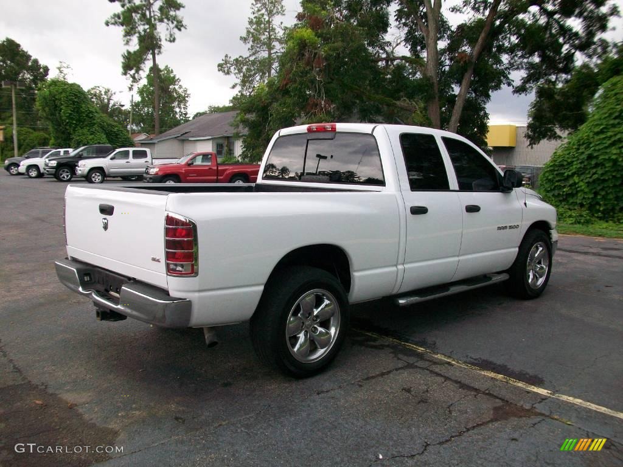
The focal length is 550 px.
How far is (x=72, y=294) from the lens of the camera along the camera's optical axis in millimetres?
6598

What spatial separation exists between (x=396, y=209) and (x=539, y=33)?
59.8 feet

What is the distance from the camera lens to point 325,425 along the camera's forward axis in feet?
11.2

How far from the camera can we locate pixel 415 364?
174 inches

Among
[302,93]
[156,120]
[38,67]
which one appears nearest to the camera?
[302,93]

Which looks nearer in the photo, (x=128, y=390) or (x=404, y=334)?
(x=128, y=390)

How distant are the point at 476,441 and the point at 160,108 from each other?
3212 inches

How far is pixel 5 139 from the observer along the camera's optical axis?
194 ft

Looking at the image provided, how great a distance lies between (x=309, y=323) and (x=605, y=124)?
11954mm

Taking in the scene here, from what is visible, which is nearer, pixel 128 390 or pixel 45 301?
pixel 128 390

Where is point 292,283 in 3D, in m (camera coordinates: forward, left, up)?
(3.92, 0.14, -0.36)

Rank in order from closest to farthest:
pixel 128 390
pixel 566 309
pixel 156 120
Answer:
pixel 128 390 < pixel 566 309 < pixel 156 120

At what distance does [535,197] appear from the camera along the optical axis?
6.48 meters

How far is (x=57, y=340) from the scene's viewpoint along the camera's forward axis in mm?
4965

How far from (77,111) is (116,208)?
3957 cm

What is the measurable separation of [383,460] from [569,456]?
1.06m

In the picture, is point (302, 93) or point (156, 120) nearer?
point (302, 93)

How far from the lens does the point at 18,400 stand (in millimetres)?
3748

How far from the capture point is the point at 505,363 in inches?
175

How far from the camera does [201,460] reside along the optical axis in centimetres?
303

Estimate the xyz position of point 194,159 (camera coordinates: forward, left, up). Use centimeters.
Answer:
(2303, 492, 314)

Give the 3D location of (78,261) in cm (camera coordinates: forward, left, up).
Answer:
(457, 195, -24)

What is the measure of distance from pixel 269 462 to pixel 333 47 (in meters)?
17.1
